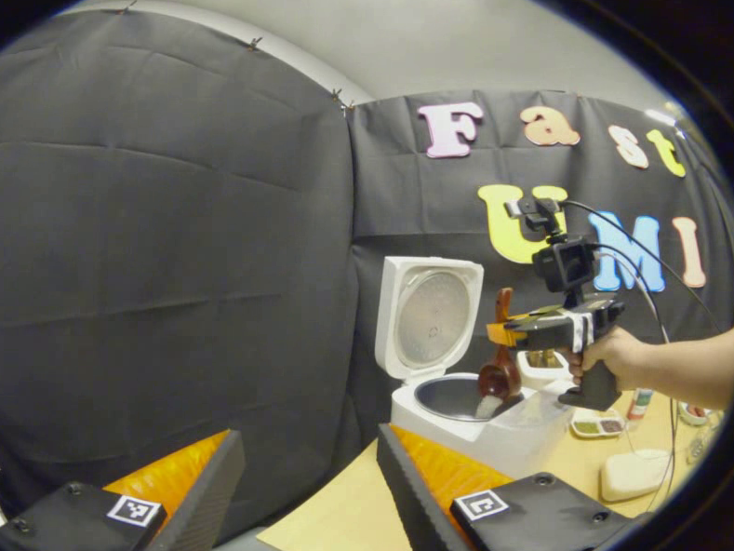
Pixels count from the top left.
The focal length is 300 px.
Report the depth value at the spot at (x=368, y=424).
Approx. 113.8 cm
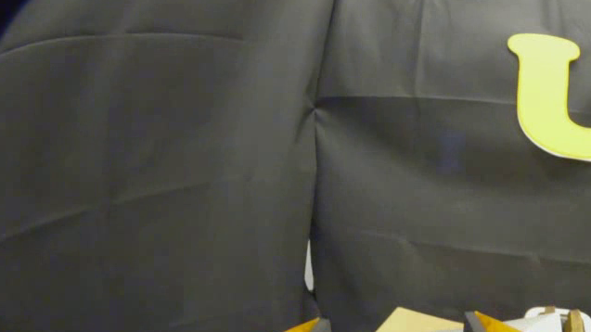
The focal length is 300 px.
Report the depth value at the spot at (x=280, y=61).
Approx. 80.3 cm
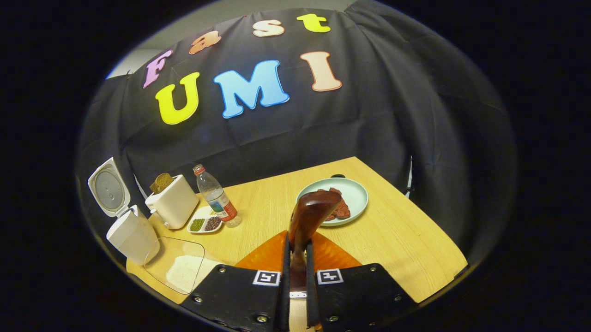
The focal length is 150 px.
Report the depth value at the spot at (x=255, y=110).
Approx. 64.9 cm
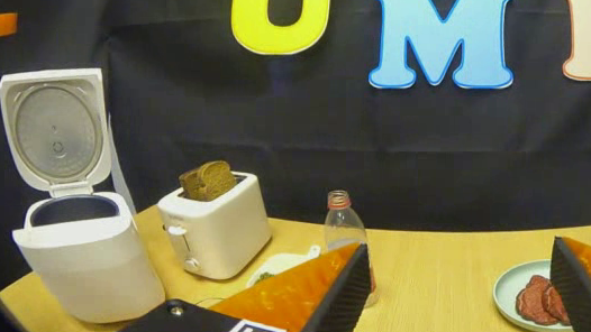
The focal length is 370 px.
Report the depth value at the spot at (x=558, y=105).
Approx. 65.3 cm
